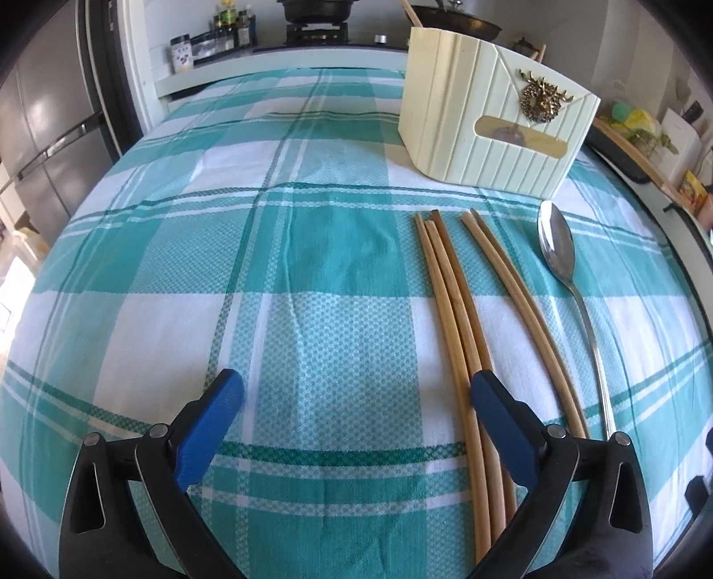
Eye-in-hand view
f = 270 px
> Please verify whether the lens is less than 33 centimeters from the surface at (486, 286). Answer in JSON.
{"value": true}
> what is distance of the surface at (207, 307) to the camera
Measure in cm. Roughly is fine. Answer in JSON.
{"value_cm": 13}
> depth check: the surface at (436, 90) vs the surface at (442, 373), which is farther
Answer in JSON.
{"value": "surface at (436, 90)"}
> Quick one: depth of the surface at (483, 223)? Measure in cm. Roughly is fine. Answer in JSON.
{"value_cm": 17}
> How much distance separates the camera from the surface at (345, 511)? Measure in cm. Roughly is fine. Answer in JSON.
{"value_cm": 8}
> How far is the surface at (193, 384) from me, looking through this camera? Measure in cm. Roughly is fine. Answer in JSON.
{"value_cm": 11}
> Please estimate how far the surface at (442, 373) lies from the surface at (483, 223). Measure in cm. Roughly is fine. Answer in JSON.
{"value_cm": 11}
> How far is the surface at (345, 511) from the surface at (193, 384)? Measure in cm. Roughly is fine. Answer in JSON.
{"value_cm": 9}
